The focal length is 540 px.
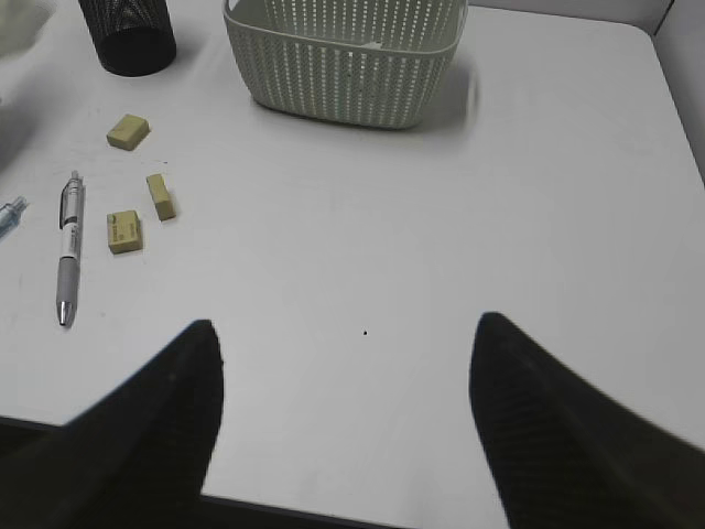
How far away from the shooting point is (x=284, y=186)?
45.7 centimetres

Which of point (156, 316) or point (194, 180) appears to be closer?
point (156, 316)

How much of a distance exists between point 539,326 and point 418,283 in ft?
0.297

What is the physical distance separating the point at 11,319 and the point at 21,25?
1.215 feet

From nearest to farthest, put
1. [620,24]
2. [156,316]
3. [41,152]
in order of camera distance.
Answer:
[156,316] < [41,152] < [620,24]

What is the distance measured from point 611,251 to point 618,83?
0.766ft

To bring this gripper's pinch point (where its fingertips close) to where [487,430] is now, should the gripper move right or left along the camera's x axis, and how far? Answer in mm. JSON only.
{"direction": "right", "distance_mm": 28}

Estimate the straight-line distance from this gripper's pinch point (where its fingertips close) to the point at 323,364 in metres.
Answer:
0.246

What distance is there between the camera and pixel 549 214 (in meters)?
0.452

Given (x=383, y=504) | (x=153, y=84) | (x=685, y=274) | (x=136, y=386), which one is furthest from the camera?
(x=153, y=84)

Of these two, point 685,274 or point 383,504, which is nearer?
point 383,504

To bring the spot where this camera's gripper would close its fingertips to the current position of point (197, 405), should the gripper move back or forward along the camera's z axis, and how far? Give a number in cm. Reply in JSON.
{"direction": "back", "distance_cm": 1.9}

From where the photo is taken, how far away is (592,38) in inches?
24.39

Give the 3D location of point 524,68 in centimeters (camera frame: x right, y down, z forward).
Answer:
(18.1, -18.6, 57.8)

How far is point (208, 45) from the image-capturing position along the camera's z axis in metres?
0.575

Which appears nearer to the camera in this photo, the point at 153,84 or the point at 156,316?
the point at 156,316

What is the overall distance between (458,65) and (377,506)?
44.2 centimetres

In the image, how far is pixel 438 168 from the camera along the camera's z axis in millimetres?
480

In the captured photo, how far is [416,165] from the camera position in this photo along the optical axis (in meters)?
0.480

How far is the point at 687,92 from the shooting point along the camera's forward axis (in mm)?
563

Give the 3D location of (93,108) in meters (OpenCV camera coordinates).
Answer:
(-0.243, -0.125, 0.505)

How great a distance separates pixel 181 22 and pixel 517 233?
428 mm

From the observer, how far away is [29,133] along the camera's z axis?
48.0 cm

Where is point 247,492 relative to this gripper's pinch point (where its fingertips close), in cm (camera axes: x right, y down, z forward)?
(-6.0, 11.7, 19.1)

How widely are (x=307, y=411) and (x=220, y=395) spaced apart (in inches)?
9.25

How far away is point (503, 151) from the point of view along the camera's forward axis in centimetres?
49.7

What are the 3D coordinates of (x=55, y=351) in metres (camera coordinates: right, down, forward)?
(-0.197, 0.071, 0.358)
